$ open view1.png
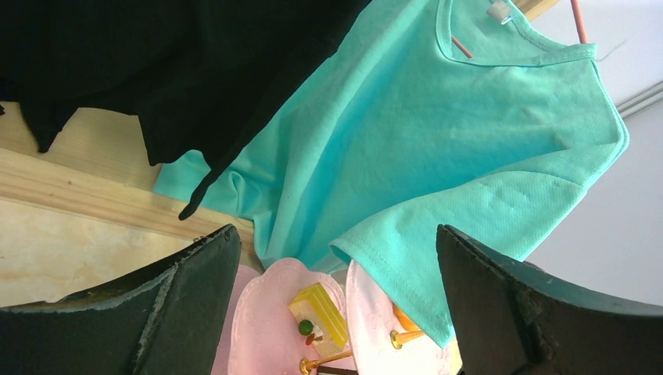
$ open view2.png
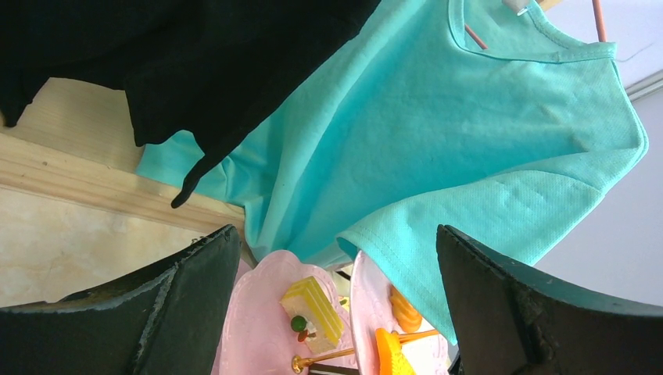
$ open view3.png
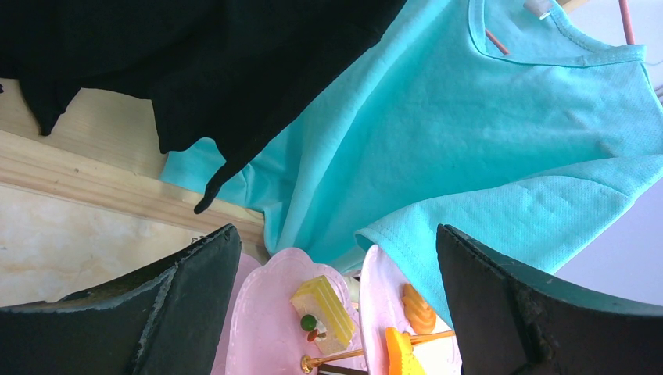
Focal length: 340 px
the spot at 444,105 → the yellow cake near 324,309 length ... 219 mm
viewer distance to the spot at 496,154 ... 269 mm
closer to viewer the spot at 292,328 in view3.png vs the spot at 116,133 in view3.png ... the spot at 292,328 in view3.png
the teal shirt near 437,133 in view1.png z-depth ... 305 mm
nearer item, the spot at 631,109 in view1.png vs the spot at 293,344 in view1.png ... the spot at 293,344 in view1.png
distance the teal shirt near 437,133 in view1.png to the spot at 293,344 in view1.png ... 236 mm
